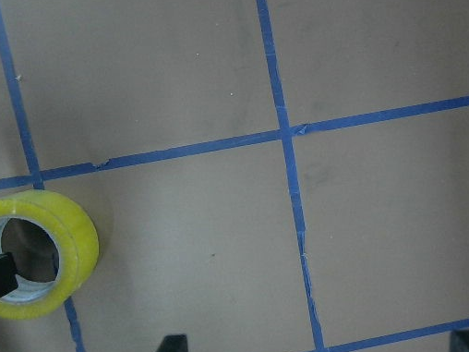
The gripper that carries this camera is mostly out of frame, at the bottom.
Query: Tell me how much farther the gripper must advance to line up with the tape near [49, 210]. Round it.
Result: about 0.22 m
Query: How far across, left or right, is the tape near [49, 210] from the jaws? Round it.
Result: 0.22 m left
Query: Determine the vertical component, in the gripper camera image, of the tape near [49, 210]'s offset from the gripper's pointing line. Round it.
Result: 0.02 m up
